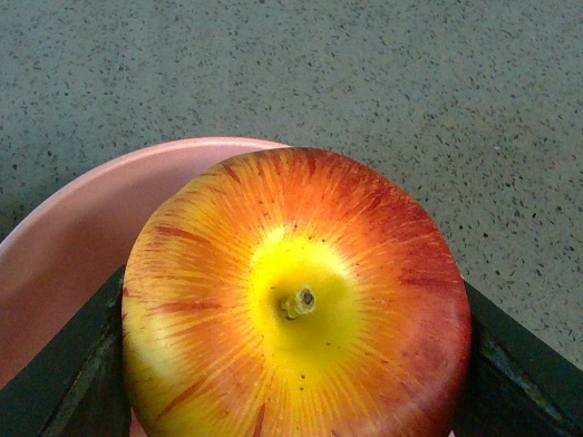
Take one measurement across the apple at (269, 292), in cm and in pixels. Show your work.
Actual span ≈ 6.0 cm
Edges: (123, 292), (465, 292)
Span in the image = 465 − 123 = 342 px
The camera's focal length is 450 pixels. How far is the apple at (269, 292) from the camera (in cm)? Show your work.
Depth = focal length × actual span ÷ span in the image = 450 × 6.0 ÷ 342 = 7.9 cm
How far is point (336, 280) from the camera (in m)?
0.077
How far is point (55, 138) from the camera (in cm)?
18.9
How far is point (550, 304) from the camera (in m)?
0.174
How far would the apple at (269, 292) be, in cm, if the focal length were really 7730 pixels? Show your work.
Depth = focal length × actual span ÷ span in the image = 7730 × 6.0 ÷ 342 = 135.6 cm
